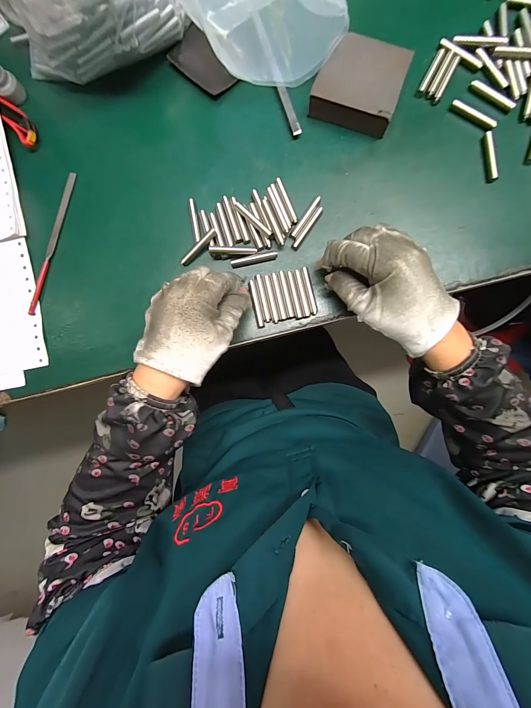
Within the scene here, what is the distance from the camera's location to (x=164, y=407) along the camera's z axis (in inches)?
8.91

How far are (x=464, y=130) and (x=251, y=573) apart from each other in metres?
0.43

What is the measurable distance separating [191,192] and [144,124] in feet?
0.34

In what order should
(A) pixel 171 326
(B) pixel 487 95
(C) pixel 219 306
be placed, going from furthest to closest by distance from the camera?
(B) pixel 487 95, (C) pixel 219 306, (A) pixel 171 326

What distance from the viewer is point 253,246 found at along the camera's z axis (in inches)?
11.54

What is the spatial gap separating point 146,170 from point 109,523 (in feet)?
1.15

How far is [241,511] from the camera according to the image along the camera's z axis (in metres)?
0.22

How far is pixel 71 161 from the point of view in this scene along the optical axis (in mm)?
310

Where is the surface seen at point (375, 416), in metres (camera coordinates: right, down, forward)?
(0.170, 0.097, 0.440)

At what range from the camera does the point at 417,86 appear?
29.4cm

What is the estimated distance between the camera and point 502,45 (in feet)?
0.94

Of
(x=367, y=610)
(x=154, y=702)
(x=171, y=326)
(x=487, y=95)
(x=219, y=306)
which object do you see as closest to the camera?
(x=154, y=702)

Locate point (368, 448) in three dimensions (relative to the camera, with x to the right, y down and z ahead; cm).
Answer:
(10.1, 9.2, 27.8)

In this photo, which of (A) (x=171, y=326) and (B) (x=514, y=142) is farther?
(B) (x=514, y=142)

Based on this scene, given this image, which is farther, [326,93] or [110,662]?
[326,93]

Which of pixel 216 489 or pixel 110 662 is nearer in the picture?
pixel 110 662

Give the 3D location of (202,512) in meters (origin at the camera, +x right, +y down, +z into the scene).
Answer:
(-0.052, 0.130, 0.235)

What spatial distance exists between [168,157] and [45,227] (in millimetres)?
151

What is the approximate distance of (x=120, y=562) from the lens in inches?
8.93

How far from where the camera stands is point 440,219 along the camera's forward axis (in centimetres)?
29.4

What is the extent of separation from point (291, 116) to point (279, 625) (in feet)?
1.36

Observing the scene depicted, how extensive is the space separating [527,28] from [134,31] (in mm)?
387

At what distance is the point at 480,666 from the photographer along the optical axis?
0.13 meters
